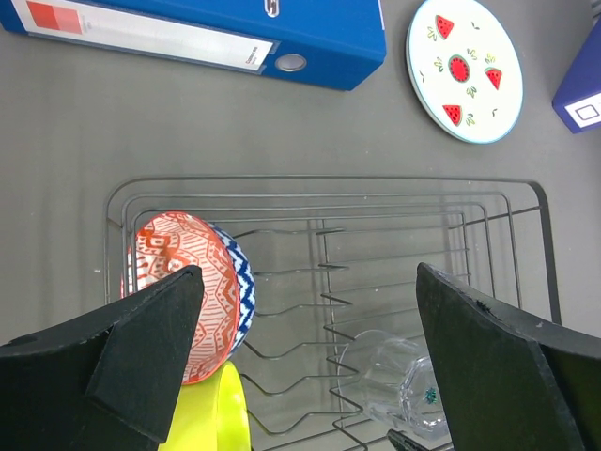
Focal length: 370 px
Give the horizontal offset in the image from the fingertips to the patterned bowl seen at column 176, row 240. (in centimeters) Left 10.3 centimeters
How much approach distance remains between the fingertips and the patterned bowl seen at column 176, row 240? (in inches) 3.7 inches
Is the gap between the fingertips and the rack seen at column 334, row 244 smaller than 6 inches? No
